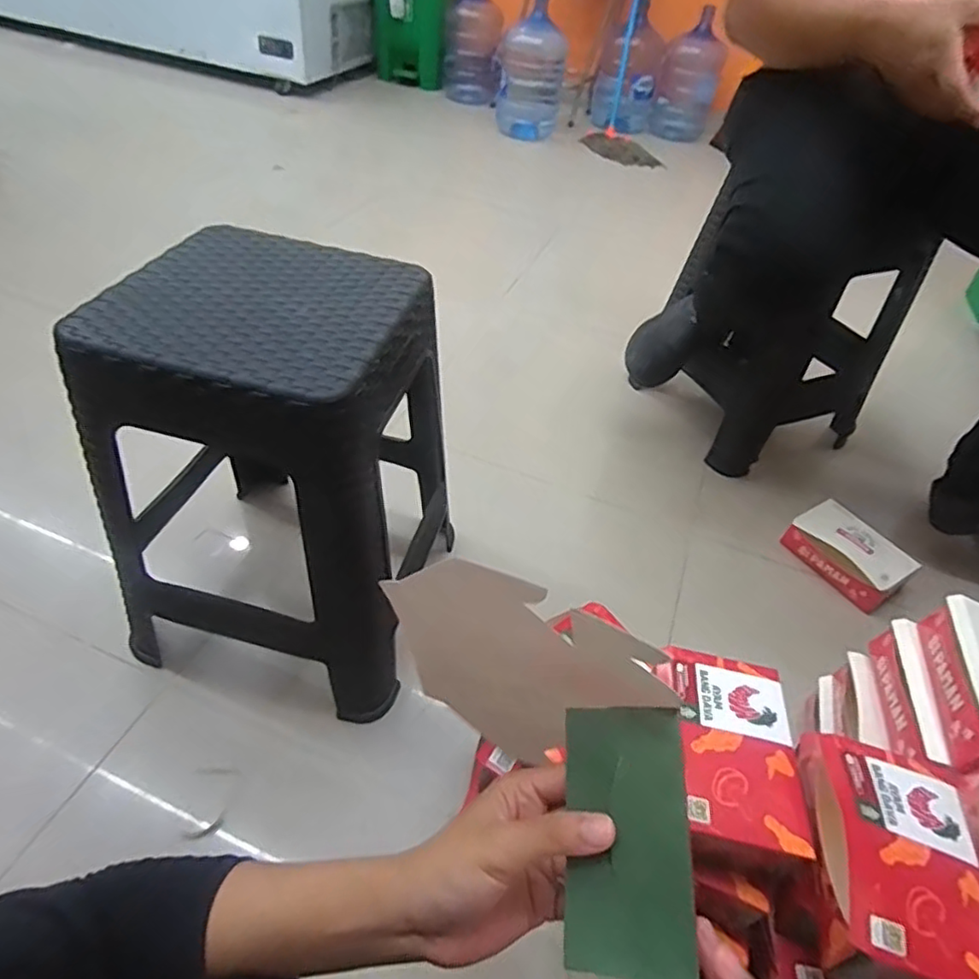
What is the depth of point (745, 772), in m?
0.53
